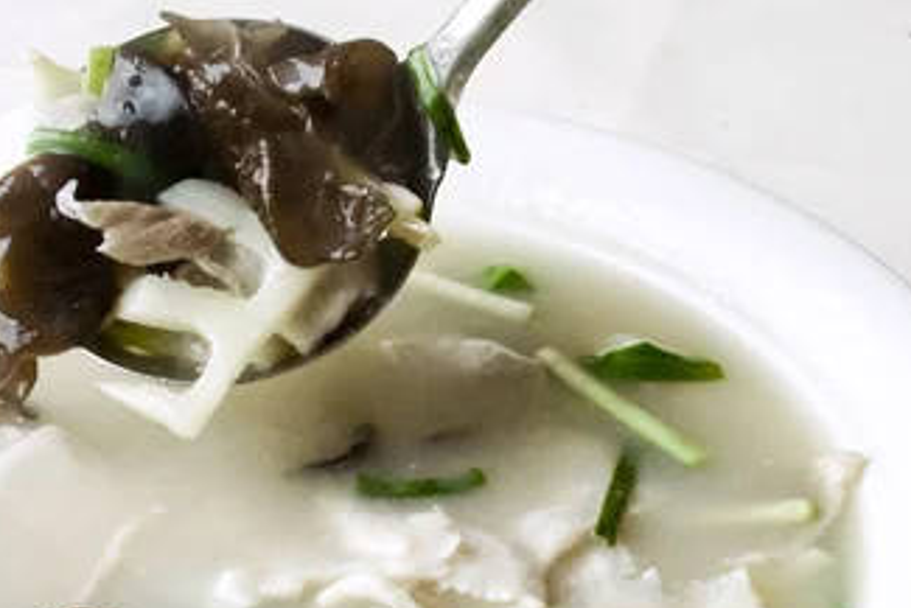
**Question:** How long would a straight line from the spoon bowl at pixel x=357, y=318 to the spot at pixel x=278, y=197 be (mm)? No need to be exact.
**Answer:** 36

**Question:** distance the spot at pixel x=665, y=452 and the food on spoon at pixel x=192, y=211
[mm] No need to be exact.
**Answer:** 94

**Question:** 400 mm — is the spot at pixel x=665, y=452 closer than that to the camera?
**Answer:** nope

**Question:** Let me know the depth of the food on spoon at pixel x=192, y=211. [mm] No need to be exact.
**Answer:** 551

